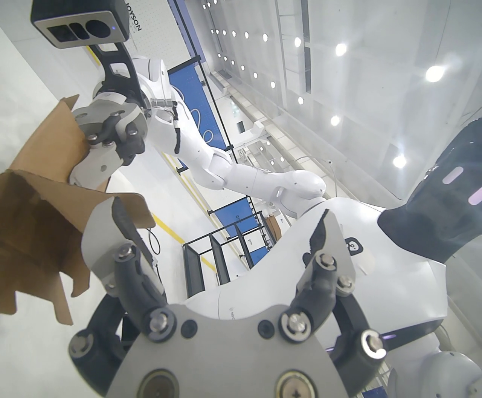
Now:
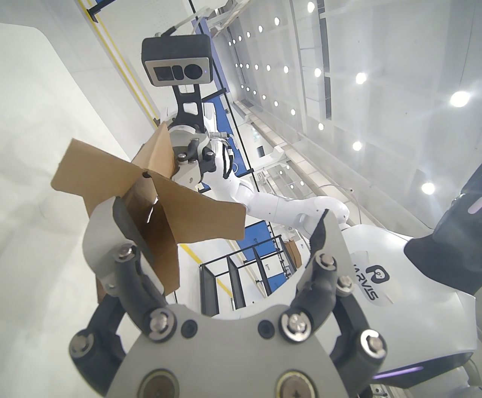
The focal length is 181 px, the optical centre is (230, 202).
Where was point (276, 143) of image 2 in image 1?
[256, 117]
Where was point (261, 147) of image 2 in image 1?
[241, 122]
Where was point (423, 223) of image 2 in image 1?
[393, 195]
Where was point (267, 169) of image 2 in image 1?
[248, 145]
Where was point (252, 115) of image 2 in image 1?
[230, 88]
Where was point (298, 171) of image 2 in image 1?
[278, 147]
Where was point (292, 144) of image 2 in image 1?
[272, 119]
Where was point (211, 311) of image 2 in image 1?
[196, 288]
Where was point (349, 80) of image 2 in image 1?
[329, 52]
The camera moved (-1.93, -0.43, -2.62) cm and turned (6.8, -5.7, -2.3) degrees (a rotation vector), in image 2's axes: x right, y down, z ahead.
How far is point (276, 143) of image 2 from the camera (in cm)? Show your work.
In image 1: (256, 117)
Lens distortion: small
Without the rotation = (256, 117) rotated by (-6.8, 5.7, 2.3) degrees = (276, 142)
Parallax in y = 142 - 143 = -1 px, too small to triangulate
Depth by eye ≈ 642.4 cm
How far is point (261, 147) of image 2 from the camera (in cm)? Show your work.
In image 1: (241, 122)
Lens distortion: small
Without the rotation = (241, 122) rotated by (-6.8, 5.7, 2.3) degrees = (261, 147)
Parallax in x = 261 - 261 = 0 px, too small to triangulate
Depth by eye ≈ 626.0 cm
